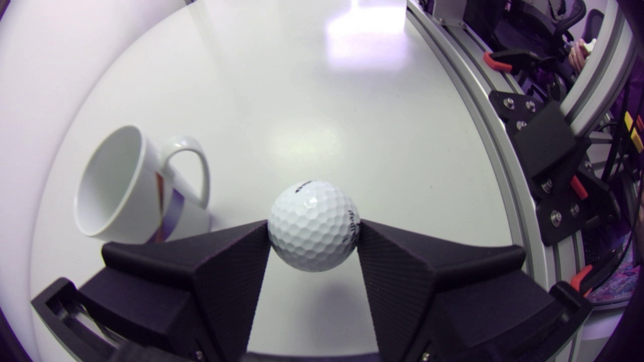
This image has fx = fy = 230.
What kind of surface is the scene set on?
It is a smooth, glossy white tabletop that reflects the light.
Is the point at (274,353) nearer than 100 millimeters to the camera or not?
No.
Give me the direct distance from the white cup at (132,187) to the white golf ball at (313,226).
Roughly 99 millimeters.
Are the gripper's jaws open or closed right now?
They are closed around an object, with the object's width keeping the fingertips apart.
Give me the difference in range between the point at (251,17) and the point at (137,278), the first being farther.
Roughly 361 millimeters.
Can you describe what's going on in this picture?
A black two-fingered gripper holds a white golf ball in the middle of the view. To the left, a white mug with a handle lies tipped on its side. Metal rails, black brackets and some red-tipped parts run along the right side.
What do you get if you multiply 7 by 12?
Multiplying 7 by 12 gives 84.
